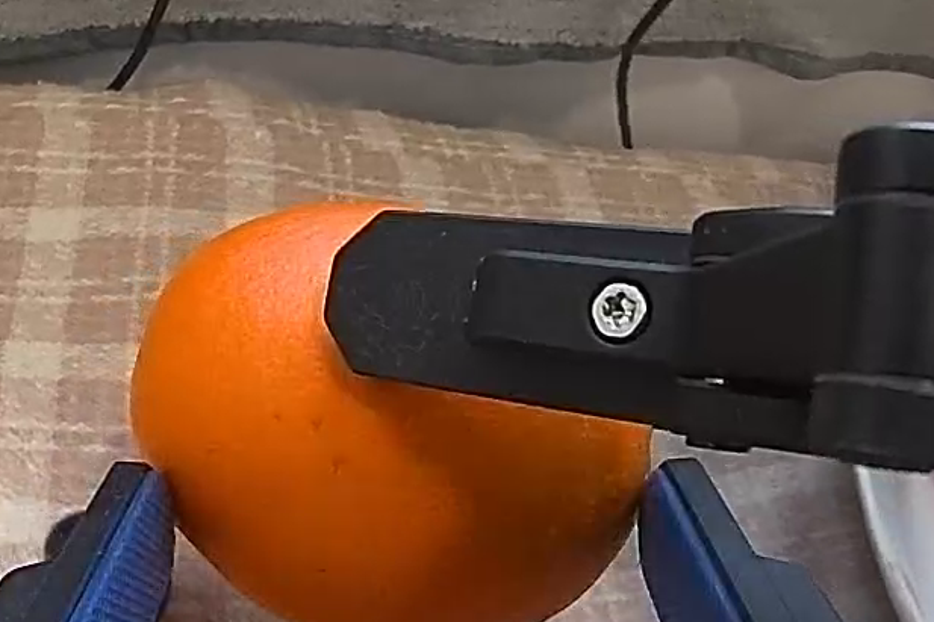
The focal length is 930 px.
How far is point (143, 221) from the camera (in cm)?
22.2
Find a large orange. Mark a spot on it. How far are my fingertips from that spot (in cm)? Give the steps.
Where the fingertips would meet: pixel (406, 479), depth ≈ 13.1 cm
Large orange: pixel (370, 510), depth ≈ 10.8 cm
Ahead = object depth - fingertip depth = 10.8 - 13.1 = -2.3 cm
Right of the fingertips ≈ -0.4 cm
Down from the fingertips ≈ -0.2 cm
Total distance = √(ahead² + right² + down²) = √((-2.3)² + (-0.4)² + (-0.2)²) = 2.3 cm
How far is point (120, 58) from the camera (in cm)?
25.9
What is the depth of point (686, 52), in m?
0.305
